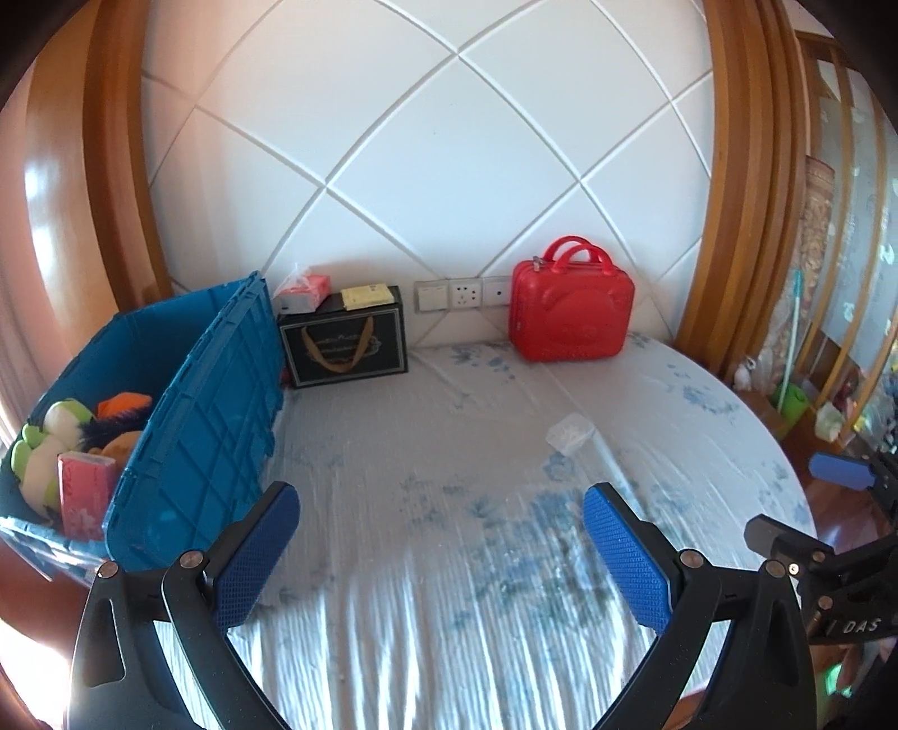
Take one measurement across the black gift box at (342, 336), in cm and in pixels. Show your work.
Actual size ≈ 20.6 cm
Edge pixels: (336, 292), (350, 381)
Apparent size = √((350 − 336)² + (381 − 292)²) = 90 px
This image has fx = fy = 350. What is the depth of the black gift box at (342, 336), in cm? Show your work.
Depth = focal length × actual size ÷ apparent size = 350 × 20.6 ÷ 90 = 80.1 cm
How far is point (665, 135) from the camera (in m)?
0.612
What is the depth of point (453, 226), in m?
0.742
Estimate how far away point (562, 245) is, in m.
0.757
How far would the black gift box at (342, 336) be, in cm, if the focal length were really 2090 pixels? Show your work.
Depth = focal length × actual size ÷ apparent size = 2090 × 20.6 ÷ 90 = 478.4 cm
